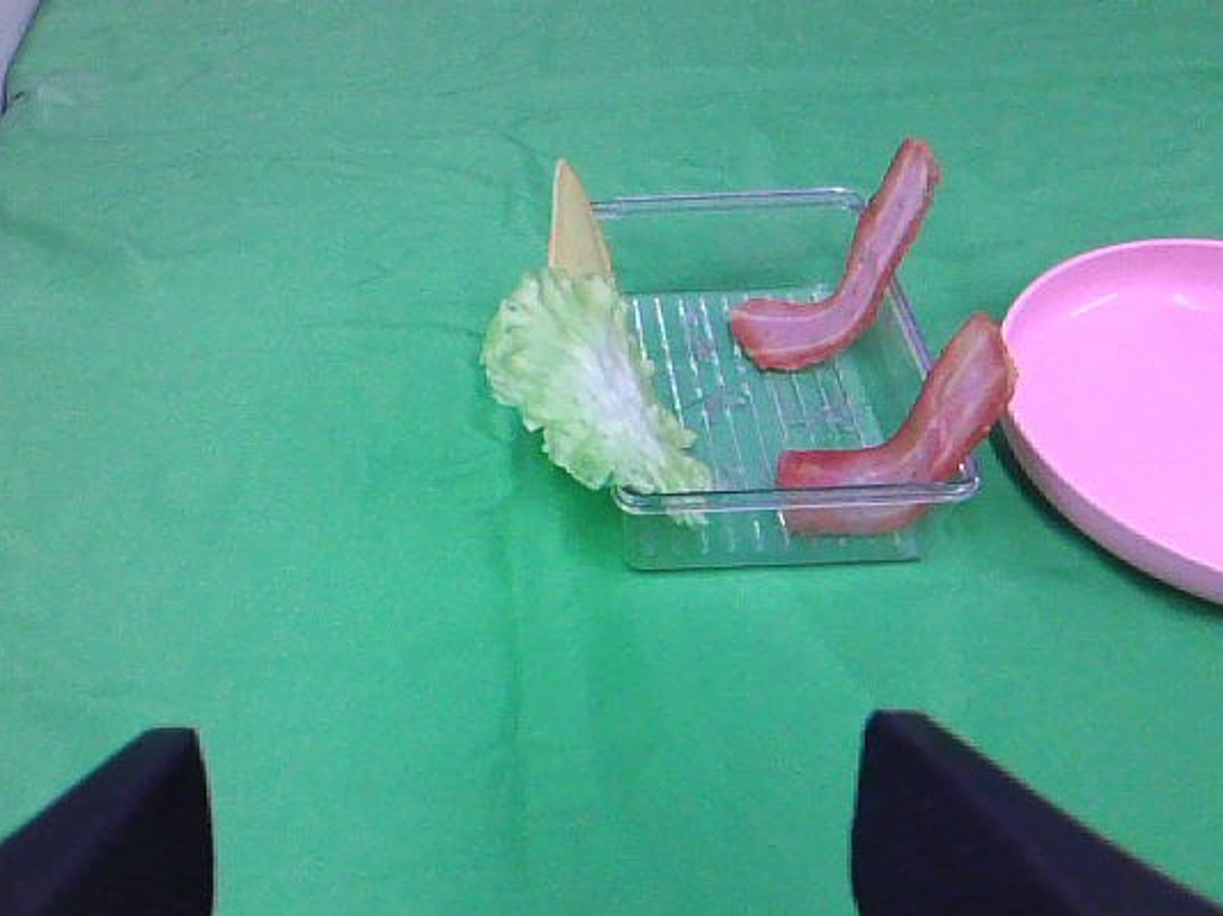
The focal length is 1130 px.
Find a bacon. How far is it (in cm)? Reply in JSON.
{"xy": [788, 334], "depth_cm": 53.0}
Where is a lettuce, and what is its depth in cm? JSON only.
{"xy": [563, 356], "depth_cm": 43.6}
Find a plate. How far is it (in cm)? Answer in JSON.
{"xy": [1134, 423], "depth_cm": 49.3}
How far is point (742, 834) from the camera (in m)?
0.376
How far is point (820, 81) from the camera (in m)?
0.698
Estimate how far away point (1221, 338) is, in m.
0.526
